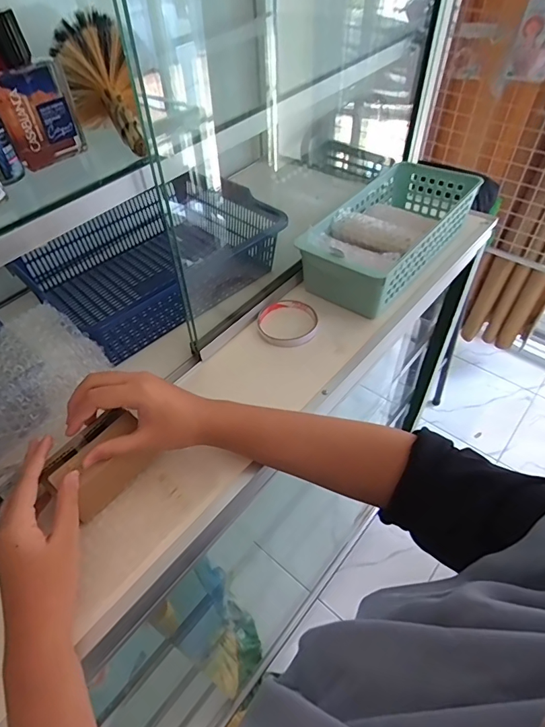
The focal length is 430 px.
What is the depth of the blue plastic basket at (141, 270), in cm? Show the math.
Edge pixels: (8, 267), (286, 216)
Real size: about 42.8 cm
Apparent size = sqrt((286 - 8)^2 + (267 - 216)^2) = 283 px
Depth = focal length * real size / apparent size = 430 * 42.8 / 283 = 65.0 cm
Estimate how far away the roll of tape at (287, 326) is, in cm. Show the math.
Edge pixels: (256, 322), (318, 322)
Real size: about 8.5 cm
Apparent size = 318 - 256 = 62 px
Depth = focal length * real size / apparent size = 430 * 8.5 / 62 = 59.0 cm
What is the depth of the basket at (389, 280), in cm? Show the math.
Edge pixels: (443, 168), (321, 297)
Real size: about 26.5 cm
Apparent size = sqrt((443 - 321)^2 + (297 - 168)^2) = 178 px
Depth = focal length * real size / apparent size = 430 * 26.5 / 178 = 64.0 cm
